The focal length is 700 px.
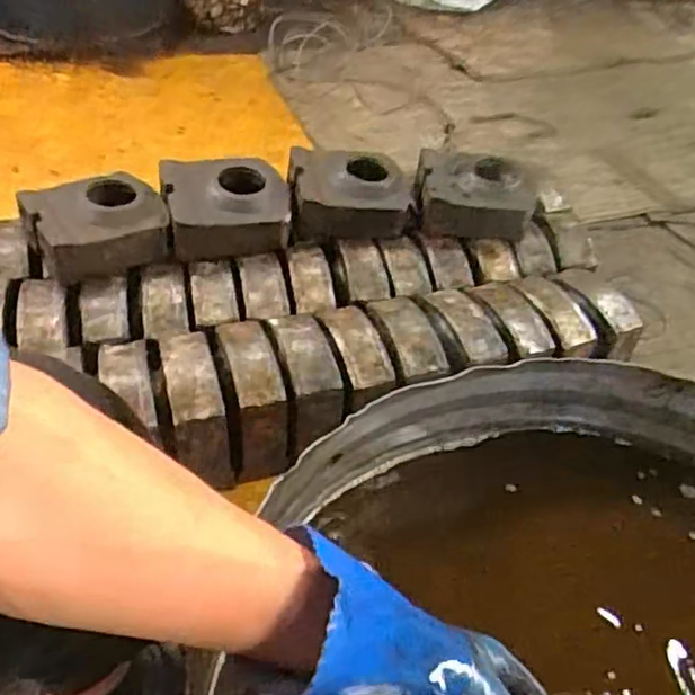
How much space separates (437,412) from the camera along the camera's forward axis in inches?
24.24

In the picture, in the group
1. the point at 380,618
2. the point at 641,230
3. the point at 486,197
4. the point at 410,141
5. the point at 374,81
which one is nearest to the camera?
the point at 380,618

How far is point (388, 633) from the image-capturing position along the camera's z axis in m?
0.368

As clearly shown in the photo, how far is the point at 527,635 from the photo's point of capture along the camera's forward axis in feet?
1.740

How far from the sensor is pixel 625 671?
0.506 m

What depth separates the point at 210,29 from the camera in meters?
2.351

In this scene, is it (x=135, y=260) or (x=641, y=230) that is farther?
(x=641, y=230)

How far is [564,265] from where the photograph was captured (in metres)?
1.160

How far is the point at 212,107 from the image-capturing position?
6.056 feet

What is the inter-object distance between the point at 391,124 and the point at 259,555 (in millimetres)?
1702

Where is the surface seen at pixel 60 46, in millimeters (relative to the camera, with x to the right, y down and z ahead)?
(-861, -901, 2124)

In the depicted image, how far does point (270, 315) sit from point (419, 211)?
0.325 meters

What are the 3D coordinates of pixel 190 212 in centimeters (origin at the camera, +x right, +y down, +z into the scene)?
(-23.5, -20.3, 105.9)

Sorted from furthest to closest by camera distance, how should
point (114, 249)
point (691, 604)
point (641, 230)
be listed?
point (641, 230), point (114, 249), point (691, 604)

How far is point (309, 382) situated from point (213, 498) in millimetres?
574

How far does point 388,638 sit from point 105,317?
29.97 inches

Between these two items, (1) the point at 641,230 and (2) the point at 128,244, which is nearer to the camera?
(2) the point at 128,244

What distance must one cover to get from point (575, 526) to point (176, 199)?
0.761 metres

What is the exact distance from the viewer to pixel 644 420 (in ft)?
2.110

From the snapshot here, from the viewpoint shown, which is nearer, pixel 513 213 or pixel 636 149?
pixel 513 213

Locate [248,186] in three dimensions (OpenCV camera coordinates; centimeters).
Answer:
(-15.9, -25.9, 113.4)

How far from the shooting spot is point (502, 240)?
1173 mm

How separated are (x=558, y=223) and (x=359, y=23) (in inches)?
50.00
